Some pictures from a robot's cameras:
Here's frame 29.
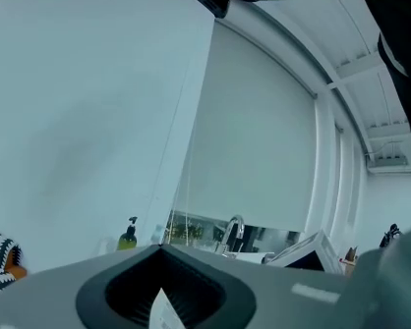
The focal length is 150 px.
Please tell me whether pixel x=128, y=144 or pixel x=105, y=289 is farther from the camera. pixel x=128, y=144
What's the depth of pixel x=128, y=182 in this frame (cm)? 50.6 cm
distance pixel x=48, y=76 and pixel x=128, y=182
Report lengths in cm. 60.7 cm
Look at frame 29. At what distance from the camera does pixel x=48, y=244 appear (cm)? 31.7 cm
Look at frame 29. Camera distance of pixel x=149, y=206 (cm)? 54.1 cm
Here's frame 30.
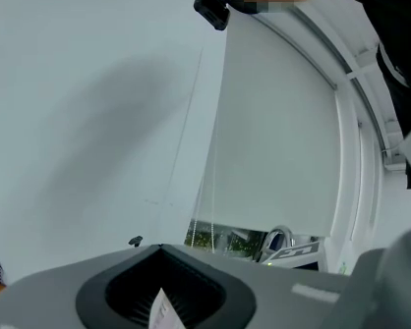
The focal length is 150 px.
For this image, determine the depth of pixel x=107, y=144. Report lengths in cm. 33.3 cm
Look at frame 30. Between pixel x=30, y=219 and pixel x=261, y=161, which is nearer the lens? pixel x=30, y=219
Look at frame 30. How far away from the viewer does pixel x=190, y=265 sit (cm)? 6.8 cm
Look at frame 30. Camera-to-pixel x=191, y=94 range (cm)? 45.8 cm
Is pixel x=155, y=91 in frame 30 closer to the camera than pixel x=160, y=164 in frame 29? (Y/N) Y
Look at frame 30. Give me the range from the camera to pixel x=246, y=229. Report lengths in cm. 72.8 cm
